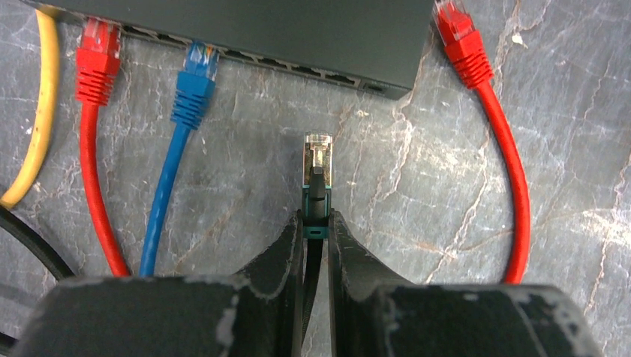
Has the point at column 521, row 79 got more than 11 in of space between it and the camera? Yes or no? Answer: no
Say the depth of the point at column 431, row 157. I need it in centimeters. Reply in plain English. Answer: The range from the camera to the point at column 431, row 157 is 15.0 cm.
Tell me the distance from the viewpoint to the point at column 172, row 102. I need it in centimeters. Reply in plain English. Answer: From the viewpoint of this photo, the point at column 172, row 102 is 15.1 cm away.
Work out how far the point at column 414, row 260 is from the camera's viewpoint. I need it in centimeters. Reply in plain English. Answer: The camera is separated from the point at column 414, row 260 by 15.4 cm.
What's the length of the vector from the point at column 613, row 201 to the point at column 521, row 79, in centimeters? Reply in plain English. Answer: The point at column 613, row 201 and the point at column 521, row 79 sit about 7.3 cm from each other.
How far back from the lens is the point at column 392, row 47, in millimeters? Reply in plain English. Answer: The point at column 392, row 47 has a depth from the camera of 124 mm.
